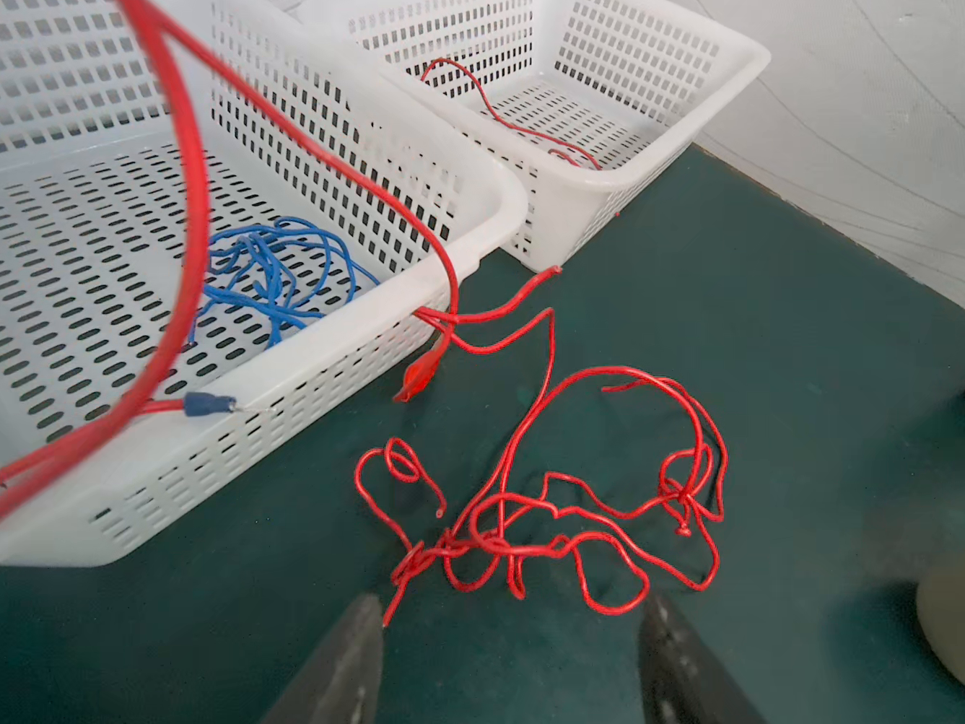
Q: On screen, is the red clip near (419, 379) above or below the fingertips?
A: above
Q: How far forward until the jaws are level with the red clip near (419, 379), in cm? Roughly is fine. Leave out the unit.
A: 18
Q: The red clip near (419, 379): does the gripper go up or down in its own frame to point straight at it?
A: down
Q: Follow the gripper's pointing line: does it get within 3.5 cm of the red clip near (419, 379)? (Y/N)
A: N
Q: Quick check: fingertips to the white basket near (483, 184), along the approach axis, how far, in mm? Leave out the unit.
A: 195
